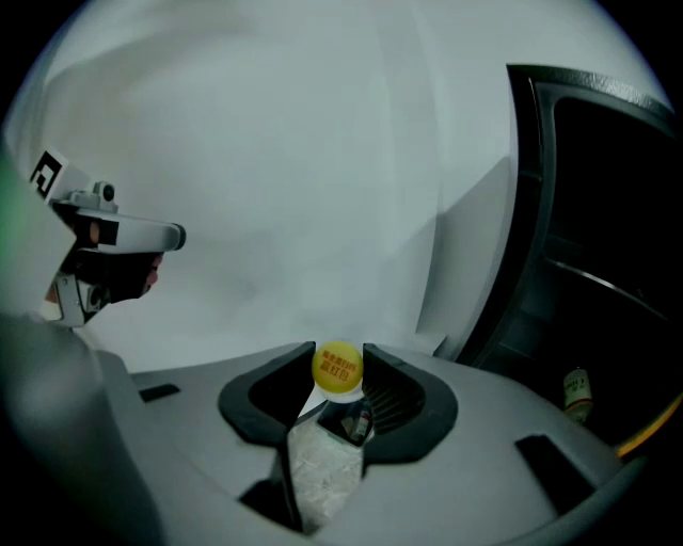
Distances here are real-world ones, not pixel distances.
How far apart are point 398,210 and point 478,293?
14.68 inches

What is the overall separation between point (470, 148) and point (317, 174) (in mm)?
414

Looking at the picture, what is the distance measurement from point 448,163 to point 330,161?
337mm

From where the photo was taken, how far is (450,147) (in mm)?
335

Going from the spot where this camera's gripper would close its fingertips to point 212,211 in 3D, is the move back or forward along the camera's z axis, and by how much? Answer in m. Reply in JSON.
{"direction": "forward", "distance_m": 0.121}

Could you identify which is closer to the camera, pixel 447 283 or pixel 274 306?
pixel 274 306

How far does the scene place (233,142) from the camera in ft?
0.67

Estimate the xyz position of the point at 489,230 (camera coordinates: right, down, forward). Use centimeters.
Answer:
(40.8, -10.5, 34.5)

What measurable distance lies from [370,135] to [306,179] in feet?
0.78

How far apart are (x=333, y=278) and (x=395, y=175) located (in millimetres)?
369

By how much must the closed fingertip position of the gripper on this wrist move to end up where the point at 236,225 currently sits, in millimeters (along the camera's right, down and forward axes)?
(-186, -133, 154)

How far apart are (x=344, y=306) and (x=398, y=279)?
0.747 feet

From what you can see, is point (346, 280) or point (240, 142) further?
point (346, 280)

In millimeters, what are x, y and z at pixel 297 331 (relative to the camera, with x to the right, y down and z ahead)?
(-123, 174, 425)

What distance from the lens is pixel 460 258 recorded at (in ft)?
1.44

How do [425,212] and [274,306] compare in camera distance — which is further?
[425,212]

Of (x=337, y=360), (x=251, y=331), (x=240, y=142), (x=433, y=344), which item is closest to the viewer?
(x=337, y=360)

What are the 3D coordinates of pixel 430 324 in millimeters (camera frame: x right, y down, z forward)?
(375, 235, 605)

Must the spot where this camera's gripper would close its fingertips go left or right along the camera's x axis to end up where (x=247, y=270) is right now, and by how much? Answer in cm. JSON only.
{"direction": "left", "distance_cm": 18.4}

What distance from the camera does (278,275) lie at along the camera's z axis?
13.59 inches

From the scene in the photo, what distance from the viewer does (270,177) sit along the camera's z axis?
0.883 feet

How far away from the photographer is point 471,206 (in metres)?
0.36

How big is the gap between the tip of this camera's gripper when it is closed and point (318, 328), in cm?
39.4

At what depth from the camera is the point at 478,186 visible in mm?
327

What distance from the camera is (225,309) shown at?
0.29 metres

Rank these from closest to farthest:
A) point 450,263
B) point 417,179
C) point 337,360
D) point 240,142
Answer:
point 337,360, point 240,142, point 417,179, point 450,263

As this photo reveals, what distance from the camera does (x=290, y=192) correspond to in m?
0.30
